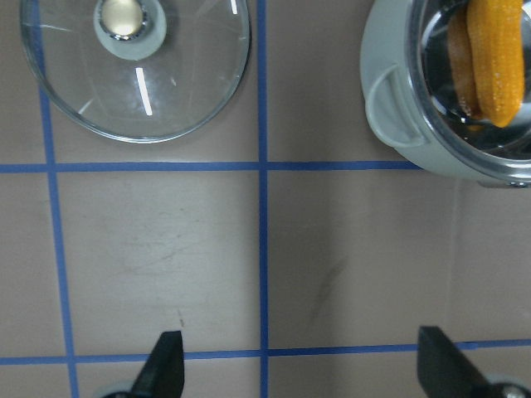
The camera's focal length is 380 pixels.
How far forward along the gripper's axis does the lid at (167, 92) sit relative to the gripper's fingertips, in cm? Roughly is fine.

29 cm ahead.

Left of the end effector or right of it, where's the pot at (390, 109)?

Hmm, right.

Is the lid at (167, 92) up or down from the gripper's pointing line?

In the gripper's own frame, the vertical direction toward the lid at (167, 92) is up.

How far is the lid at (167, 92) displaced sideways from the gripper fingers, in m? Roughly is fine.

Something like 0.13 m to the left.

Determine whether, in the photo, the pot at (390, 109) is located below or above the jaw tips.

In the photo, the pot at (390, 109) is above the jaw tips.

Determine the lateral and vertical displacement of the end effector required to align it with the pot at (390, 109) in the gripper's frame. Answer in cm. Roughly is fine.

The gripper should go 10 cm to the right and 12 cm up.

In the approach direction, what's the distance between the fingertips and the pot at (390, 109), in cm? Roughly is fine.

20 cm.

